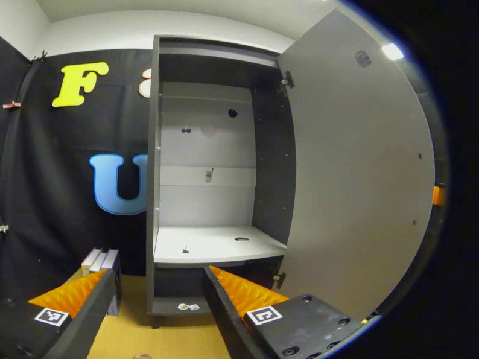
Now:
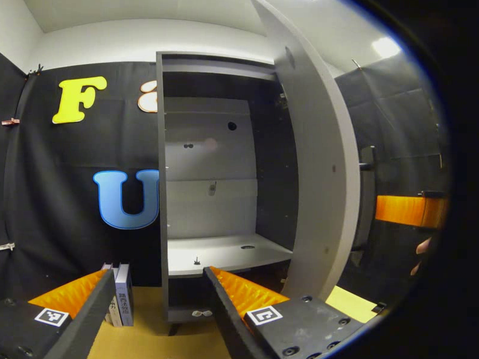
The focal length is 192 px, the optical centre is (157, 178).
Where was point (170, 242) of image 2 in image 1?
[160, 229]
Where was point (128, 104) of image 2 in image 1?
[128, 89]
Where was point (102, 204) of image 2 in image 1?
[97, 188]
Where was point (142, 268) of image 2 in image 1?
[129, 255]
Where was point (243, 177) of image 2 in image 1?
[241, 166]
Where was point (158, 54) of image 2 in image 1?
[156, 37]
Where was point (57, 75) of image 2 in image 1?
[60, 61]
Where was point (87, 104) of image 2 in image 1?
[87, 89]
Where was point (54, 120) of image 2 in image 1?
[54, 103]
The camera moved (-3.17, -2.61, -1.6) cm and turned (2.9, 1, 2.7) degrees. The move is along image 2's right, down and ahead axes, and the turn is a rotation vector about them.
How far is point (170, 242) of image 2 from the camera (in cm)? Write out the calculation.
Match in image 1: (160, 229)
Lens distortion: too large to triangulate
Depth ≈ 61.7 cm
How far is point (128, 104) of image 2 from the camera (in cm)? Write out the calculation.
Match in image 1: (128, 89)
Lens distortion: too large to triangulate
Depth ≈ 87.0 cm
